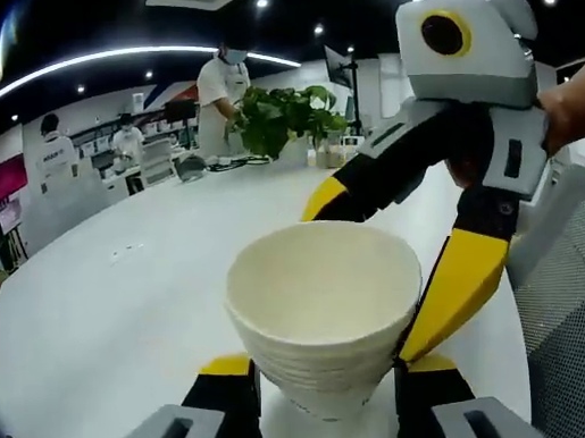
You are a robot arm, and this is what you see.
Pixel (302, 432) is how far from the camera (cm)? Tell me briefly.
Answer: Roughly 10.9 cm from the viewpoint.
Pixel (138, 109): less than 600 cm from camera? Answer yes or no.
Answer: Yes
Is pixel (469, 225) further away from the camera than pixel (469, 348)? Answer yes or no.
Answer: No
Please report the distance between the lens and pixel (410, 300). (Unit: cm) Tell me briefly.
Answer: About 6.7 cm from the camera.
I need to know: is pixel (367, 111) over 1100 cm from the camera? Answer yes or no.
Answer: No
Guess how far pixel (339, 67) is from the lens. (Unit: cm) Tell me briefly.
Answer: It's about 188.2 cm away.
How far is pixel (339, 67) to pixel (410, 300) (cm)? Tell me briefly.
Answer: About 234.3 cm.
